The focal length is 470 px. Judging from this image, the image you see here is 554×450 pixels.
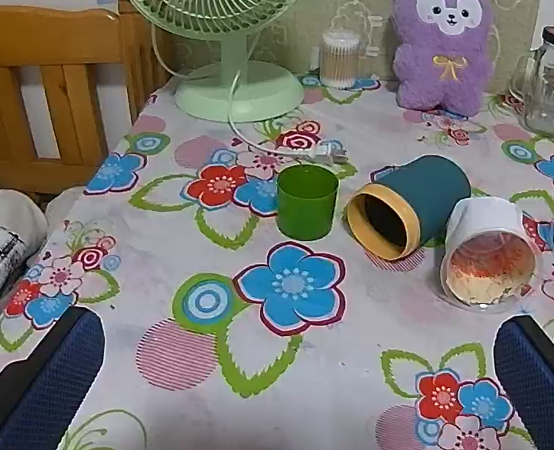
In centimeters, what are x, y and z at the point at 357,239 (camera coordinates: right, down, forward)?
(6.9, 1.3, 40.1)

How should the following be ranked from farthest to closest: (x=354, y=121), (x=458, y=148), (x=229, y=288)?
(x=354, y=121) > (x=458, y=148) > (x=229, y=288)

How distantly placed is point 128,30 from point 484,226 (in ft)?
1.856

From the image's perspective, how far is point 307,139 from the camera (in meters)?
0.542

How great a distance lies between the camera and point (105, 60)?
672mm

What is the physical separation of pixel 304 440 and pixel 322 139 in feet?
1.192

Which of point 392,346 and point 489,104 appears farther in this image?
point 489,104

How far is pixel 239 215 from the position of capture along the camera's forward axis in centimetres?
43.2

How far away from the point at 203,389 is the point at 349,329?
112 mm

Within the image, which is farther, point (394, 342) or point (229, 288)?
point (229, 288)

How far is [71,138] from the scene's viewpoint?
0.779 m

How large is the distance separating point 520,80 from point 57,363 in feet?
2.507

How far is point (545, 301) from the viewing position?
1.121 feet

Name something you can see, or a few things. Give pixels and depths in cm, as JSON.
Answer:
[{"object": "toppled teal cup", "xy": [405, 206], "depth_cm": 35.5}, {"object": "flowered table", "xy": [292, 409], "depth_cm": 28.2}, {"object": "green cup", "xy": [306, 202], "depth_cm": 37.9}]

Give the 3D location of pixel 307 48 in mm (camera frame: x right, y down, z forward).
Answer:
(45, -265, 675)

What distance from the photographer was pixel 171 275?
369mm

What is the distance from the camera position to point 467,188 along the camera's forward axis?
0.404m

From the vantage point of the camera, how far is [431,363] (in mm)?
306
